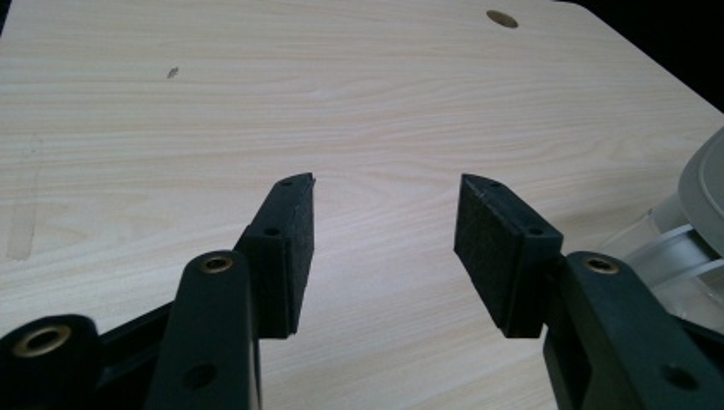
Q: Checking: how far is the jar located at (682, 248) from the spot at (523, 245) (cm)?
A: It comes to 15.8 cm.
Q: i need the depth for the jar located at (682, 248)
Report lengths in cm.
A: About 17.9 cm.
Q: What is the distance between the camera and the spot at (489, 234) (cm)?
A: About 9.2 cm.
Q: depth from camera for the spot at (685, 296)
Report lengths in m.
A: It's roughly 0.201 m from the lens.
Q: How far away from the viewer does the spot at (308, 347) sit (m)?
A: 0.192 m or so.
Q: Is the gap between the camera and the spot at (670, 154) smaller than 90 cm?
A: Yes
